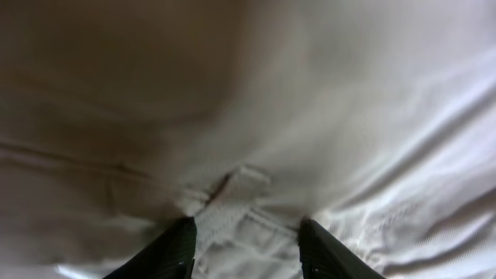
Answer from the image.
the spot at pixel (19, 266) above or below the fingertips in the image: below
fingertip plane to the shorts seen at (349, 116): 0.015 m
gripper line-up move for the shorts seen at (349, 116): right by 0.037 m / up by 0.040 m
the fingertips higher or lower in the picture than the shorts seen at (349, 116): lower
